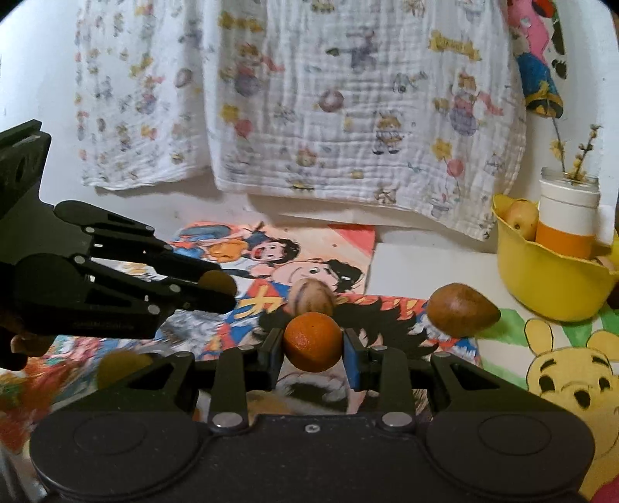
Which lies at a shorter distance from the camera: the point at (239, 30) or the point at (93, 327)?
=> The point at (93, 327).
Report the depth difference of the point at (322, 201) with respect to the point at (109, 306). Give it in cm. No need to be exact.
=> 31 centimeters.
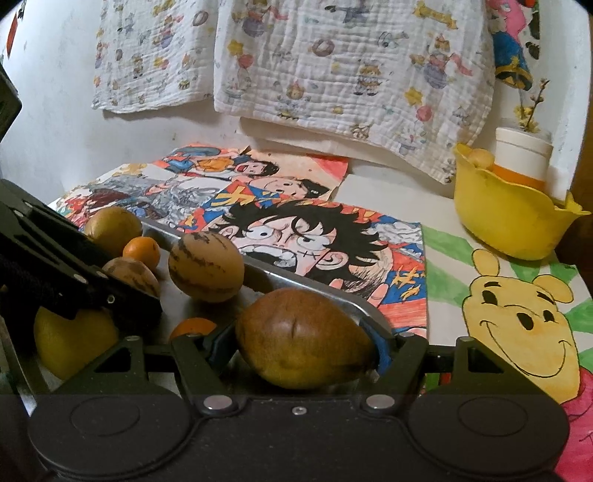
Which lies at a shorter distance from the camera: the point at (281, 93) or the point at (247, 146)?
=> The point at (281, 93).
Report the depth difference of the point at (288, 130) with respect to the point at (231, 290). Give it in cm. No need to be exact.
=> 27 centimeters.
